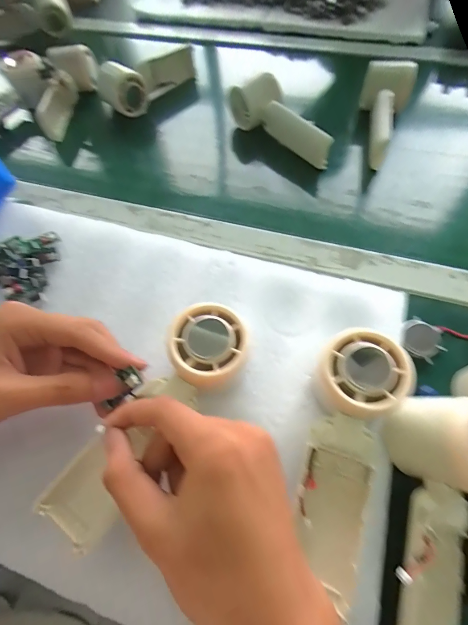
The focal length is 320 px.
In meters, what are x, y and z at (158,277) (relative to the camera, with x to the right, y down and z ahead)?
(-0.071, -0.033, 0.298)

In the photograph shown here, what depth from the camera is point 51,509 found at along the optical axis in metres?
0.186

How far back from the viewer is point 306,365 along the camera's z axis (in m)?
0.256

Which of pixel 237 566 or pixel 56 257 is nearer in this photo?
pixel 237 566

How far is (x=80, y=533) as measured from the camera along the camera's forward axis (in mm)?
189

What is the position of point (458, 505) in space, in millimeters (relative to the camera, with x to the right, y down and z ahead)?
(140, 120, 198)

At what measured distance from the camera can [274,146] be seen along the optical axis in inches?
20.61

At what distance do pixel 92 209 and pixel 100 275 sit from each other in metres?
0.132

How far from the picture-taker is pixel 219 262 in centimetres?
30.2

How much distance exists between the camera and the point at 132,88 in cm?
44.6

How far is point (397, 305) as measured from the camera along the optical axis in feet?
0.899

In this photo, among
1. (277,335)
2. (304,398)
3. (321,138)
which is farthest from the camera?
(321,138)

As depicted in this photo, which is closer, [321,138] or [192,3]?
[321,138]

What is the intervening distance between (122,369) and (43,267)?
0.161 m

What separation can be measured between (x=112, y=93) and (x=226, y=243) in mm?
444

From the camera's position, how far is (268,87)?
39.6 centimetres

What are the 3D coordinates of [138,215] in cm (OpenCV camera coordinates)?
(-11.6, -11.7, 38.6)

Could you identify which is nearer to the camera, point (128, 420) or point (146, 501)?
point (146, 501)

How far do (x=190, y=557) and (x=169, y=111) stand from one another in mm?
600

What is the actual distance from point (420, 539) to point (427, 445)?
0.177ft

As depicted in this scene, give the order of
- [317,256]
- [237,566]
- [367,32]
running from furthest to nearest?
[367,32], [317,256], [237,566]

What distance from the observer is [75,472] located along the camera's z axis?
195mm

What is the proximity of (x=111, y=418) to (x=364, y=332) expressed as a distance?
0.549 ft
